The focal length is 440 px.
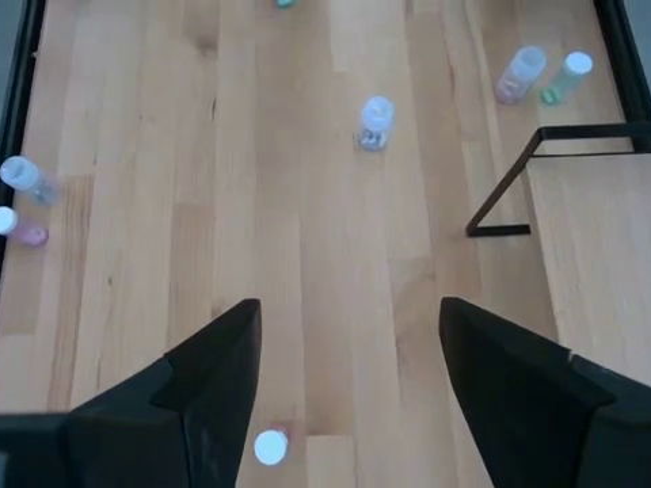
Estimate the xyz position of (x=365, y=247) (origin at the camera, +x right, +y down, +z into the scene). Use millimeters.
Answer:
(42, 3, 475)

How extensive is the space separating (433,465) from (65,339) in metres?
0.389

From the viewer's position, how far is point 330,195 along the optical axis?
19.36 inches

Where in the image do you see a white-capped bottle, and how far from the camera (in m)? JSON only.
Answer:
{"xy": [270, 448], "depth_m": 0.379}

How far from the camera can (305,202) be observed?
490 millimetres

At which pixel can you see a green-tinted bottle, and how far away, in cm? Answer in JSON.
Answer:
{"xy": [566, 79], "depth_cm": 48.3}

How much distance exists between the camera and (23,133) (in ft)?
1.696

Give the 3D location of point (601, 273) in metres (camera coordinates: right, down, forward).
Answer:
(0.196, 0.021, 0.319)

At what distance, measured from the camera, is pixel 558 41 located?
55.0 centimetres

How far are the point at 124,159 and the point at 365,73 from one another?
1.005 feet

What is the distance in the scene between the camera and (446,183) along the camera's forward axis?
49.7 centimetres

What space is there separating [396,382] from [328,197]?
0.682ft

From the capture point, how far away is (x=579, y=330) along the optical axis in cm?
30.7

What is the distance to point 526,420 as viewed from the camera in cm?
7.3

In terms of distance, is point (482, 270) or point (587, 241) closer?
point (587, 241)

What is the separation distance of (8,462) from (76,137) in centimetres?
56.8

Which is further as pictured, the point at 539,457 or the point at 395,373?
the point at 395,373

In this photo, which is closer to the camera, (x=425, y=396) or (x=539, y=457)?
(x=539, y=457)

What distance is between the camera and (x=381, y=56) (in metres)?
0.543

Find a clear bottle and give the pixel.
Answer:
(376, 122)
